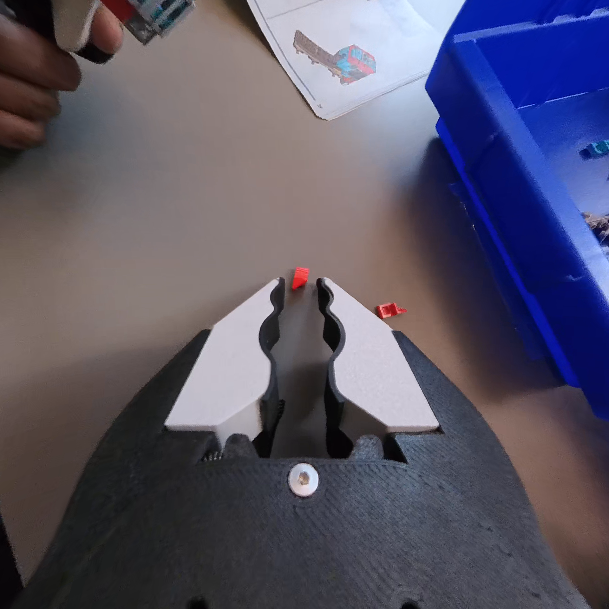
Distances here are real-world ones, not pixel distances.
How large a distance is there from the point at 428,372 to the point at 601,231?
18.9 cm

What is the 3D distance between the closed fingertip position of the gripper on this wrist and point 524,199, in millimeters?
115

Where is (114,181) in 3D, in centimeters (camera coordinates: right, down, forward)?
(-12.6, -8.2, 17.0)

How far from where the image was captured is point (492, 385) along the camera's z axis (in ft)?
0.48

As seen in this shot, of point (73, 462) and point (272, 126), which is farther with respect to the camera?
point (272, 126)

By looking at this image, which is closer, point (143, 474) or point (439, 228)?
point (143, 474)

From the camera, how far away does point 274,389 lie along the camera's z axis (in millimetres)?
75

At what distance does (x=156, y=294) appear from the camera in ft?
0.50

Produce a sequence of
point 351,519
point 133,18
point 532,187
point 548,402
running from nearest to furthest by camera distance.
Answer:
point 351,519 → point 133,18 → point 532,187 → point 548,402

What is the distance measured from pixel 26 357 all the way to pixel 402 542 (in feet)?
0.65

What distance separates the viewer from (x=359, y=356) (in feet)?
0.28

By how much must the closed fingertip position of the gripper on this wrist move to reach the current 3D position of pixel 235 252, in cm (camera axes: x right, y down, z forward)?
(-4.2, -1.8, 0.8)

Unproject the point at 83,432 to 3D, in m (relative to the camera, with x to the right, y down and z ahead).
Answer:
(-0.116, 0.067, 0.134)

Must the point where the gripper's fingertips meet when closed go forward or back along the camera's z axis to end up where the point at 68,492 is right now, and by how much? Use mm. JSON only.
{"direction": "back", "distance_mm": 26}

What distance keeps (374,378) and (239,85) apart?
23.0cm

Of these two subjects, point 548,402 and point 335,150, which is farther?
point 335,150

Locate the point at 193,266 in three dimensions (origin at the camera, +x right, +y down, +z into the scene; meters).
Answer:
(-0.068, -0.023, 0.158)

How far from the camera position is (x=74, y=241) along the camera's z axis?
15.9 centimetres

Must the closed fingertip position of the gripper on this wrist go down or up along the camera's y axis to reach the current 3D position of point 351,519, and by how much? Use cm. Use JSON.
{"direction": "down", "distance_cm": 5.3}

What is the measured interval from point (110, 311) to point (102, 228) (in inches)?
2.20

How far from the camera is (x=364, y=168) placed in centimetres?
17.8

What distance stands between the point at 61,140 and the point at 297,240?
0.18 m

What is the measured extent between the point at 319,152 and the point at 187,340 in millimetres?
153

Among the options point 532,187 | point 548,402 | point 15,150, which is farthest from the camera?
point 15,150

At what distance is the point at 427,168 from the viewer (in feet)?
0.59

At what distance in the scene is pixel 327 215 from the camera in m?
0.17

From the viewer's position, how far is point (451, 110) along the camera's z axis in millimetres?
145
